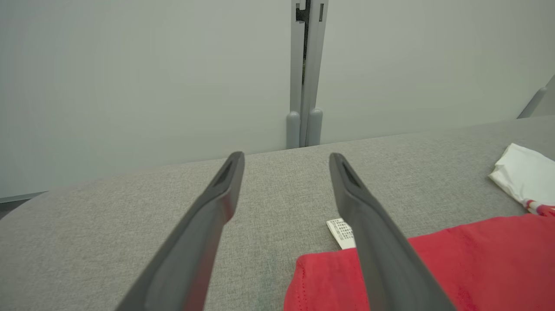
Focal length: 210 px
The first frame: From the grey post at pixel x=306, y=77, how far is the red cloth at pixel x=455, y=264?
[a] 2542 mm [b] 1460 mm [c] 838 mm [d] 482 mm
d
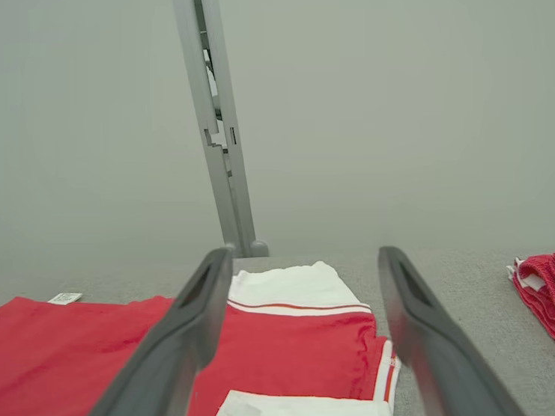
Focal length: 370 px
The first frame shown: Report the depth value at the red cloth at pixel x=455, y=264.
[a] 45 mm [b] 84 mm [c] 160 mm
c
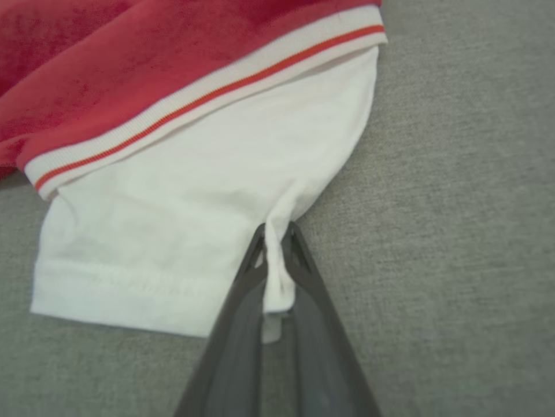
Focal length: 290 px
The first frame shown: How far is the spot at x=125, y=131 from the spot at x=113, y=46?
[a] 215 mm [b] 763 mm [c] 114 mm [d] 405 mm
a
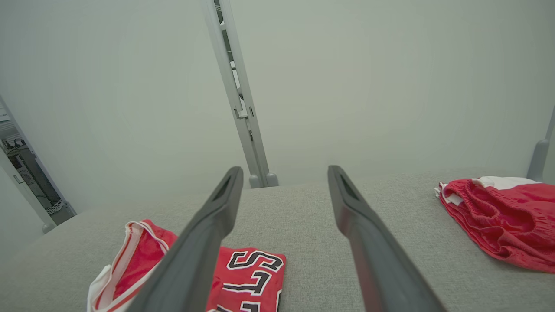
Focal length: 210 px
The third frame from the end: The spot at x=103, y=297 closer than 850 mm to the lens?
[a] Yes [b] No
a
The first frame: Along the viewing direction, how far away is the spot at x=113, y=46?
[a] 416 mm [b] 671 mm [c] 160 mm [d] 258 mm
a
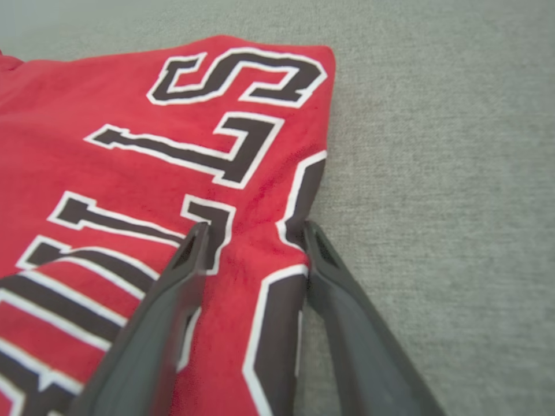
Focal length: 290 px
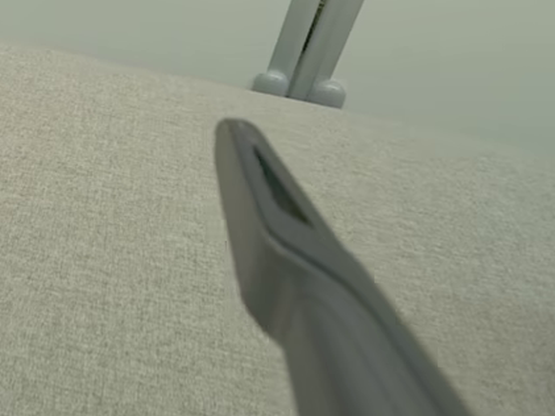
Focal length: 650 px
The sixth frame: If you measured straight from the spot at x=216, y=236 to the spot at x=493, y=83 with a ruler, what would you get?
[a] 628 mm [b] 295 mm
a
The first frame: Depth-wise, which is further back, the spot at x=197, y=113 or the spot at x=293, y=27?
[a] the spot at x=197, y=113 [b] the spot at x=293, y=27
a
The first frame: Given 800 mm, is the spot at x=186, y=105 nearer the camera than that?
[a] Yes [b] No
a
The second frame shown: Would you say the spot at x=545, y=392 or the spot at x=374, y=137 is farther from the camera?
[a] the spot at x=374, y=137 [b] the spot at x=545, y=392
a
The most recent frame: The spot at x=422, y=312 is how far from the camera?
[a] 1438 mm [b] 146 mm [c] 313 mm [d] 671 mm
c
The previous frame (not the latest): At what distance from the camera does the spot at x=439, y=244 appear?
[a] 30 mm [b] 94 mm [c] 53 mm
b
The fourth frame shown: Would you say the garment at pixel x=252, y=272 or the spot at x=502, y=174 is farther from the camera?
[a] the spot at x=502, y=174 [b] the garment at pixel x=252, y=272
a
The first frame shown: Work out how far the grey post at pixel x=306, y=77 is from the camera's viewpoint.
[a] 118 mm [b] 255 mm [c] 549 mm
c
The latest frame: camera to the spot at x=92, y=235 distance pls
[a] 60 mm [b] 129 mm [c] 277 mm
c
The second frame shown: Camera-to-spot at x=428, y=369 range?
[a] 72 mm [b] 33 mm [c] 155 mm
a
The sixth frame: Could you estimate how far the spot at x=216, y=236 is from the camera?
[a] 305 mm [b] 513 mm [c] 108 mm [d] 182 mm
a
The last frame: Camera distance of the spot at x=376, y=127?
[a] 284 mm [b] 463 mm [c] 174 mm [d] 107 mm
b
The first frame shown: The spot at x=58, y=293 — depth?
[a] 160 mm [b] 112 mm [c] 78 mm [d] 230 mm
a
